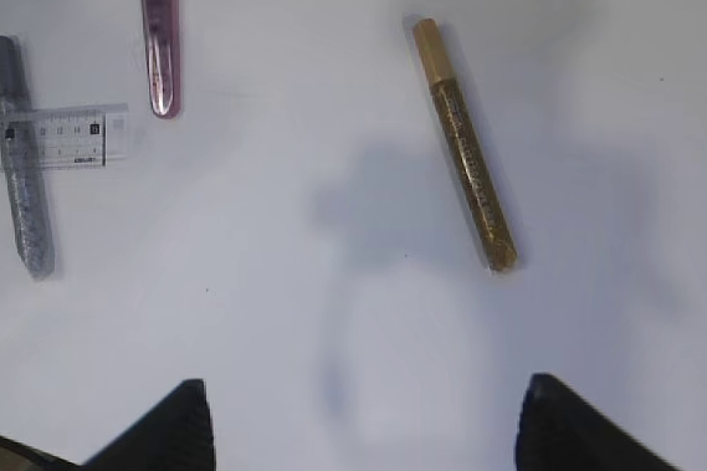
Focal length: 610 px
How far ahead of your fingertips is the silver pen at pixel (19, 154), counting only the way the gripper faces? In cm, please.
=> approx. 21.7 centimeters
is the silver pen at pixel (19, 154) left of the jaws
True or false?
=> true
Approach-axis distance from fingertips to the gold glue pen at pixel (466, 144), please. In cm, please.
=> approx. 19.2 centimeters
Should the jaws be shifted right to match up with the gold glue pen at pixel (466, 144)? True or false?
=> true
